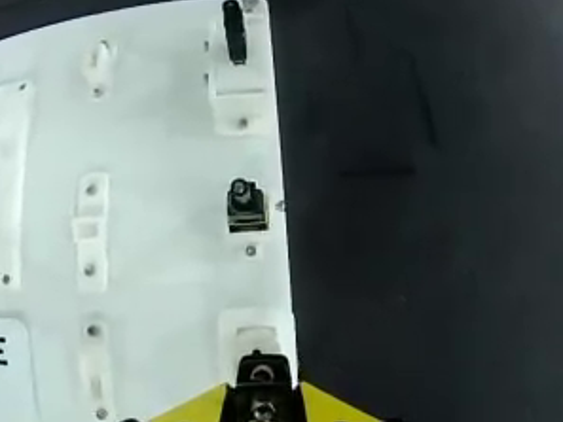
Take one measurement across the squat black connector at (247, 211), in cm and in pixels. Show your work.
Real size: about 2.1 cm
Edges: (247, 180), (247, 231)
Apparent size = 231 - 180 = 51 px
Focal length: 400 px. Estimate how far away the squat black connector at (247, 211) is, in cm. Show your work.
Distance = focal length * real size / apparent size = 400 * 2.1 / 51 = 16.5 cm
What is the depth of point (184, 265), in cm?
18.2
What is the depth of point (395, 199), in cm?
19.8
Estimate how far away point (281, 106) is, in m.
0.20
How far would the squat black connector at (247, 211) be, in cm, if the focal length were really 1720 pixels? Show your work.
Distance = focal length * real size / apparent size = 1720 * 2.1 / 51 = 70.8 cm
